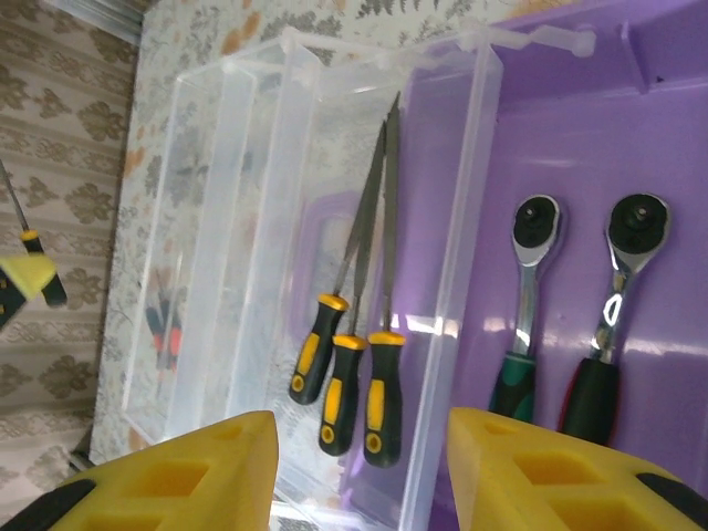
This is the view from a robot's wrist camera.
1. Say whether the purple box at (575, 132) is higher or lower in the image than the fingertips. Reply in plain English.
In the image, the purple box at (575, 132) appears higher than the fingertips.
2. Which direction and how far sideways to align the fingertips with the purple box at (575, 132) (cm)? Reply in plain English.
To line the gripper up with the purple box at (575, 132), it needs to move 12.1 cm right.
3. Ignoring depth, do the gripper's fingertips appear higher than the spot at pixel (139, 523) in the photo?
Yes.
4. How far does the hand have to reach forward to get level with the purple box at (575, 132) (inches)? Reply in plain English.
Along the gripper's pointing direction, the purple box at (575, 132) lies ahead of the fingertips by 6.9 in.
